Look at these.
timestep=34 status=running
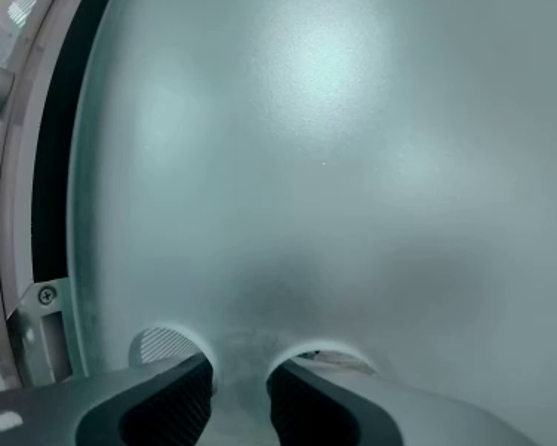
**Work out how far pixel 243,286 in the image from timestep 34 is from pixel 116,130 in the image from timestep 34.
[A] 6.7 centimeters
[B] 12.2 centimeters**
B

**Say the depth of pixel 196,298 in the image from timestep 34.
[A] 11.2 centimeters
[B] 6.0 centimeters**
A

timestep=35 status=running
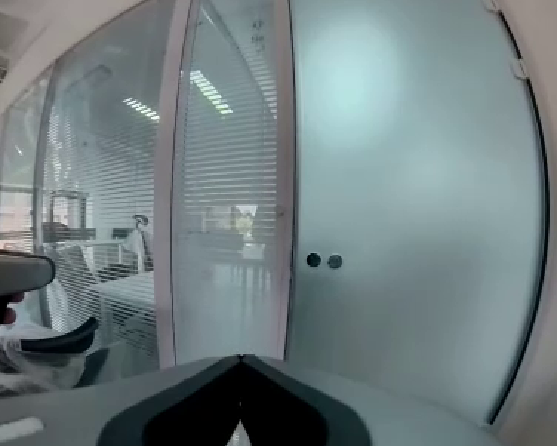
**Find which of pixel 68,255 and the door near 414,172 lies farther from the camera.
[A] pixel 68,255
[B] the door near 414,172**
A

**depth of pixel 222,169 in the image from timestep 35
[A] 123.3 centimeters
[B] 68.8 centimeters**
B

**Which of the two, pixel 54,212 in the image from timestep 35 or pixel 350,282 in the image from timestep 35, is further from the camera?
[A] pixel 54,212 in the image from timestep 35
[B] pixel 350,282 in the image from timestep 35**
A

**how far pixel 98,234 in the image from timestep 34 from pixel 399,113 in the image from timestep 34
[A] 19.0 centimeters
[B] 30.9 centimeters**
A

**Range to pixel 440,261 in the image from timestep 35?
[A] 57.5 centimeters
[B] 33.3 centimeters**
A

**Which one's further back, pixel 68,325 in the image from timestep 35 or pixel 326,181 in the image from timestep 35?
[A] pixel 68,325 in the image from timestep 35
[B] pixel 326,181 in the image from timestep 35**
A

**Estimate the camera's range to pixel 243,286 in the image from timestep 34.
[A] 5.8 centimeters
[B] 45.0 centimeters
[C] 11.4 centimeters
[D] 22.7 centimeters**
C

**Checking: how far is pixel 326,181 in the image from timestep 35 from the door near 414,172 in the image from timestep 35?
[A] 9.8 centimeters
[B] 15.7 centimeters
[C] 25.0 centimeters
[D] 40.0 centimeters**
C

